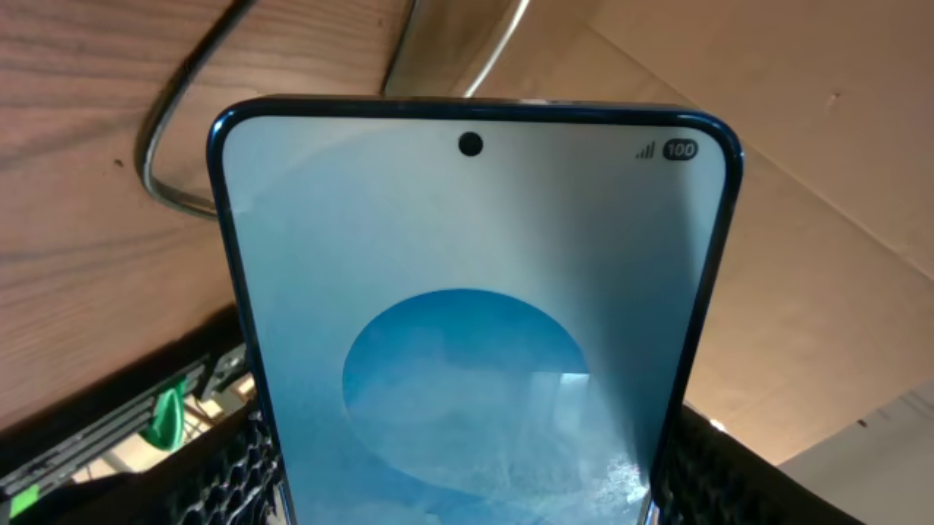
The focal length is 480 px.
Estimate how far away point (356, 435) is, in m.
0.09
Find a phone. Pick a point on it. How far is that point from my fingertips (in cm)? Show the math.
Where the fingertips would meet: pixel (465, 431), depth ≈ 9.5 cm
Phone: pixel (475, 239), depth ≈ 7.1 cm
Ahead = object depth - fingertip depth = 7.1 - 9.5 = -2.4 cm
Right of the fingertips ≈ 0.2 cm
Down from the fingertips ≈ -3.7 cm
Total distance = sqrt(ahead^2 + right^2 + down^2) = sqrt((-2.4)^2 + 0.2^2 + (-3.7)^2) = 4.4 cm
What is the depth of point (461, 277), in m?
0.07
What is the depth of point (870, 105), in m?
0.68
